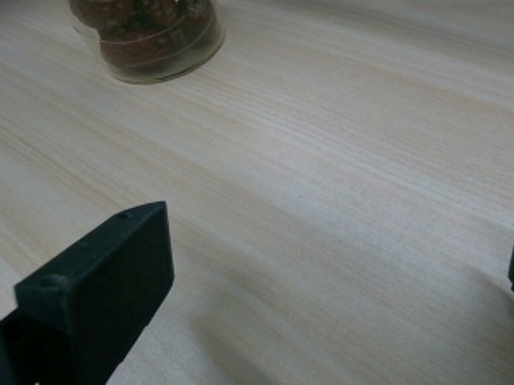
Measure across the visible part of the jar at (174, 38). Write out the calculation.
Real size ≈ 6.0 cm
Edges: (85, 38), (223, 38)
Apparent size = 223 − 85 = 138 px
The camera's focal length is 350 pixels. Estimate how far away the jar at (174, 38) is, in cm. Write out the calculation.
Depth = focal length × real size / apparent size = 350 × 6.0 / 138 = 15.2 cm
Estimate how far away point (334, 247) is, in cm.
11.2
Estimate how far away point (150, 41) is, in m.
0.151
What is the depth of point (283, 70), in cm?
16.3
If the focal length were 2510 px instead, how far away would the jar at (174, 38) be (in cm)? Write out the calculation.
Depth = focal length × real size / apparent size = 2510 × 6.0 / 138 = 109.1 cm
